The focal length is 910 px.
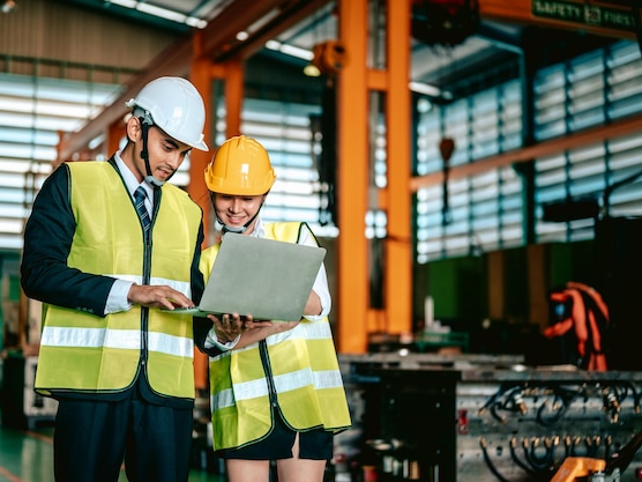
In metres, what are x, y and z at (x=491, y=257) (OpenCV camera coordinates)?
(2.82, 0.27, 15.15)

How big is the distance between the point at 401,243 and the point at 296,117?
1526 centimetres

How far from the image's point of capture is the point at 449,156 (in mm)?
13679

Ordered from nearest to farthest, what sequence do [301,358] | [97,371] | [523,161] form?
1. [97,371]
2. [301,358]
3. [523,161]

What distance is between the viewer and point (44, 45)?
72.3ft

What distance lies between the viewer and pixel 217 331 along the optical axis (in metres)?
2.84

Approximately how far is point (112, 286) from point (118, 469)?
1.74ft

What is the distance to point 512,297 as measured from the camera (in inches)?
573

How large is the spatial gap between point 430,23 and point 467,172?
10.1 metres

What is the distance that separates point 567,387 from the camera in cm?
575

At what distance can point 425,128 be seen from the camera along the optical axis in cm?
2374

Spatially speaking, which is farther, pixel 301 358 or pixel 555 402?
pixel 555 402

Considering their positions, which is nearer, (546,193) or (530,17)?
(530,17)

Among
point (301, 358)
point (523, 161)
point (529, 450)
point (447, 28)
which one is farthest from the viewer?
point (523, 161)

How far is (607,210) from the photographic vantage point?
9558 millimetres

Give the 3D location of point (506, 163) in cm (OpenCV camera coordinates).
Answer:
(386, -161, 1903)

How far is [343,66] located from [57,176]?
21.0 feet

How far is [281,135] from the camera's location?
23.5 meters

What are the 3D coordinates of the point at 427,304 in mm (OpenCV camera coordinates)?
(1450, 862, 12412)

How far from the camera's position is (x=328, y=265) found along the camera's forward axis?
17188mm

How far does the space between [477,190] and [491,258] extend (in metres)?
6.73

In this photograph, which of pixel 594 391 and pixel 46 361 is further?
pixel 594 391

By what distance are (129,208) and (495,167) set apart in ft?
56.4
